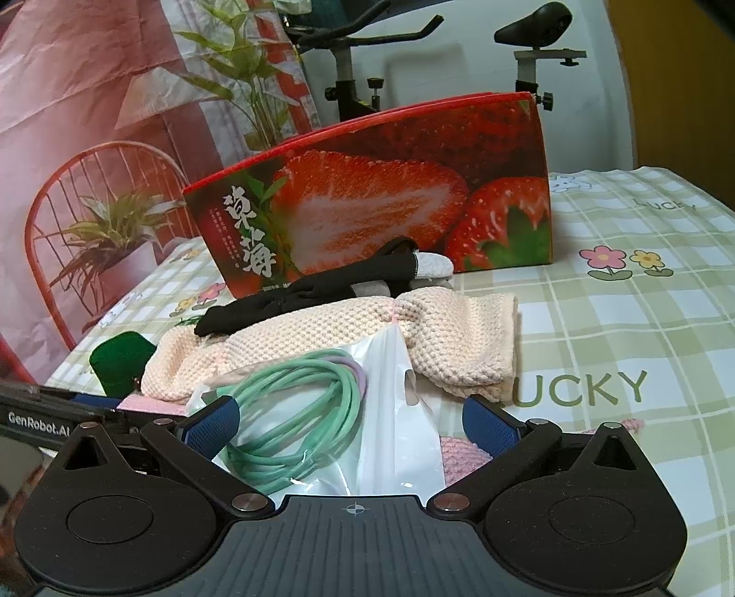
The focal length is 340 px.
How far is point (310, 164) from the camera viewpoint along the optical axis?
0.236m

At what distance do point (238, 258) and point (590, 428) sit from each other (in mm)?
308

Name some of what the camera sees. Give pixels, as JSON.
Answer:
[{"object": "clear plastic bag", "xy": [390, 413]}, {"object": "coiled mint-green cable", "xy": [300, 418]}]

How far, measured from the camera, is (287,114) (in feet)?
2.848

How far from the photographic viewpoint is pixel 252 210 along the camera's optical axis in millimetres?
274

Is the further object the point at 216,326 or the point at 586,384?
the point at 216,326

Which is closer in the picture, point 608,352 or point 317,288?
point 608,352

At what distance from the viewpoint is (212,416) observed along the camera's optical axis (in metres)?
0.108

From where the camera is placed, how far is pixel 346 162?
22.8 cm

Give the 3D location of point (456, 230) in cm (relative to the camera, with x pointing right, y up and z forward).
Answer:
(7.7, 6.7, 23.8)

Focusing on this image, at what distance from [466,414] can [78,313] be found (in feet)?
2.368

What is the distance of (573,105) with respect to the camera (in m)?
0.798

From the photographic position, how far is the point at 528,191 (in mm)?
203

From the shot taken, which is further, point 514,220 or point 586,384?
point 514,220

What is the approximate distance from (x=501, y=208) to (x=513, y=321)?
0.095 m

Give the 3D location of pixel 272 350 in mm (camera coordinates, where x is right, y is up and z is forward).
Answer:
(-49, -17, 205)

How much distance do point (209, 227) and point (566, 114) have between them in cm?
118.7

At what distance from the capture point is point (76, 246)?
1.656 feet
